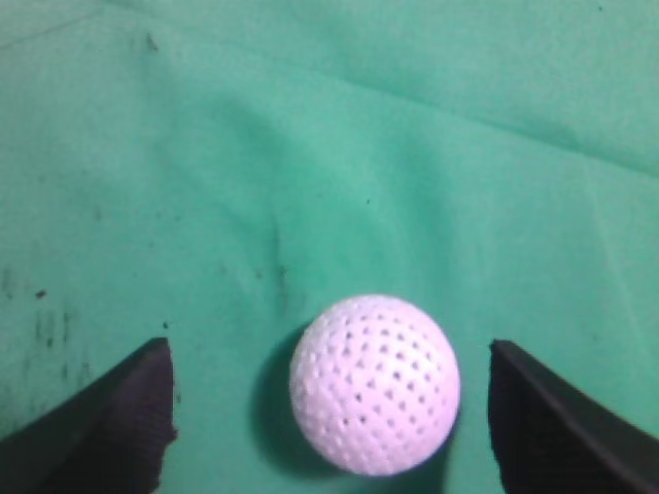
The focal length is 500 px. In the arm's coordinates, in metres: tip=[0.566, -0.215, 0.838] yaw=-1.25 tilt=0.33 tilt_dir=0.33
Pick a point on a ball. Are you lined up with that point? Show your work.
Ball: pixel (374, 386)
Spot straight below the gripper: (326, 334)
Gap right in the image: about 0.009 m
Gap up in the image: about -0.006 m
Image right, in the arm's axes = (cos(yaw), sin(yaw)) = (cos(-1.25), sin(-1.25)) = (0.315, -0.949)
Image up, in the arm's axes = (-sin(yaw), cos(yaw)) = (0.949, 0.315)
Move = gap right * image right + gap up * image up = 0.009 * (0.315, -0.949) + (-0.006) * (0.949, 0.315) = (-0.003, -0.010) m
Target = tip + move = (0.566, -0.215) + (-0.003, -0.010) = (0.563, -0.225) m
Length of the move = sqrt((-0.003)^2 + (-0.010)^2) = 0.010 m
Lined up (within 0.02 m)? 0.010 < 0.02, so yes
